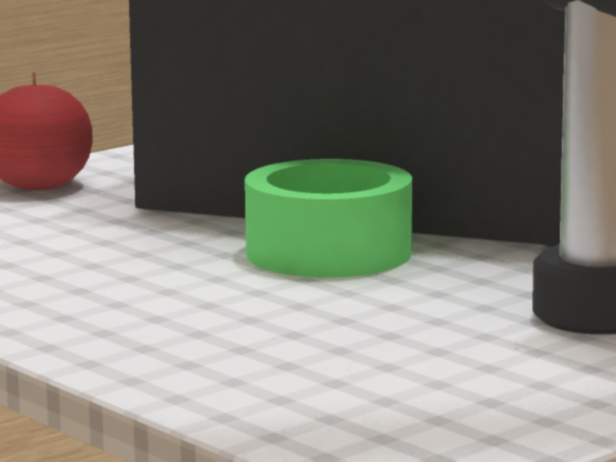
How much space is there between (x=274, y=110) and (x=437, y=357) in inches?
11.60

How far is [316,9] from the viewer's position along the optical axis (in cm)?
136.4

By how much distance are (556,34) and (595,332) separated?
217 millimetres

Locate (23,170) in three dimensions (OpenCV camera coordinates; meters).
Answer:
(-0.192, -0.041, 1.471)

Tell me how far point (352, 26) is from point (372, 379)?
0.316 meters

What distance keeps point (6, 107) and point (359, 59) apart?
262mm

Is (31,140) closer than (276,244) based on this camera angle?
No

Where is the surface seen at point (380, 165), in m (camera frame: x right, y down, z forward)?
(0.045, -0.041, 1.362)

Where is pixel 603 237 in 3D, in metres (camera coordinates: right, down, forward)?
(0.160, 0.003, 1.181)

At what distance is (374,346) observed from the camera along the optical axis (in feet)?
3.836

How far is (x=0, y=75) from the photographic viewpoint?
5301 millimetres

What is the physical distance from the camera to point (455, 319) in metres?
1.214

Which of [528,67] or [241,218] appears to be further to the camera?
[241,218]

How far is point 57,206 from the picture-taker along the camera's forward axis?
1460 mm

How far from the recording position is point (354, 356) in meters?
1.153

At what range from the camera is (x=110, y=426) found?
1086 mm

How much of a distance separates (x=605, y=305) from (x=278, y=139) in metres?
0.300

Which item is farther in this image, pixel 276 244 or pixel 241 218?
pixel 241 218

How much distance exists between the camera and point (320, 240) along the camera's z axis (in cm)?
128.8

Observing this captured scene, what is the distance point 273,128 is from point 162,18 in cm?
10.1

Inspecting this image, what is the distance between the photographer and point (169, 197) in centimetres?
143.3
